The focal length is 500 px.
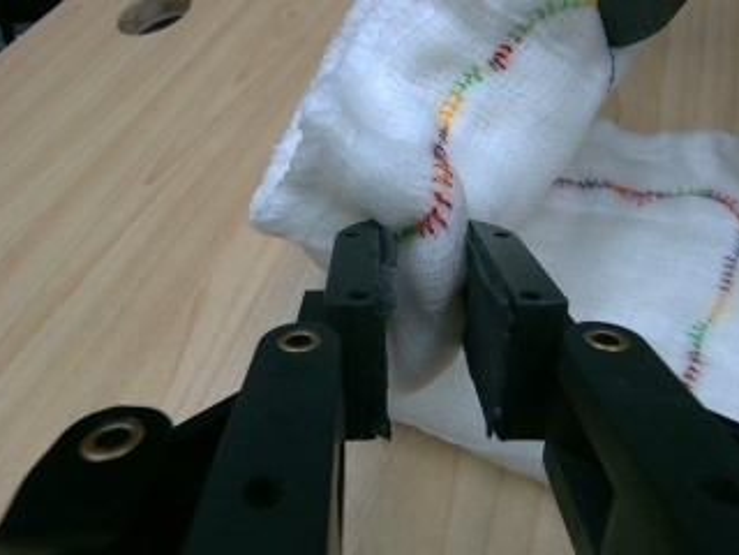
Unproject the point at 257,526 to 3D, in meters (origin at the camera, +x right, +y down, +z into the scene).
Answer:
(-0.010, 0.023, 0.046)

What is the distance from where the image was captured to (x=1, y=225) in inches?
9.34

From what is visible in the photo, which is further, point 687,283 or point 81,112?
point 81,112

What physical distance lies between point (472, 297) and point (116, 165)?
0.217 m

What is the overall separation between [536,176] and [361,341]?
0.058 meters

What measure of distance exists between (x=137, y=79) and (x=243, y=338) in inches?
7.42

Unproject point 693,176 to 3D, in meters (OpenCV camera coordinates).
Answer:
(0.113, -0.035, 0.169)

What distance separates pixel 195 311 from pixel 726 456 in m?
0.175

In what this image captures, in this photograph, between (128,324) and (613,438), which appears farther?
(128,324)

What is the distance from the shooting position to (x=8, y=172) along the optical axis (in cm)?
25.8

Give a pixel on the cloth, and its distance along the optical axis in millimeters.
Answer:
(453, 149), 100 millimeters

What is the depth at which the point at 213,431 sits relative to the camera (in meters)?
0.068

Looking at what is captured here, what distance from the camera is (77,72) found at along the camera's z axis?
0.979ft

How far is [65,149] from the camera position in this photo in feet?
0.853

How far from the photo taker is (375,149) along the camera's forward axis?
90mm

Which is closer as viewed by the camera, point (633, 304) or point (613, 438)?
point (613, 438)

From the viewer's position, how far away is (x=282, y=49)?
0.276 metres

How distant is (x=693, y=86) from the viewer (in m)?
0.211
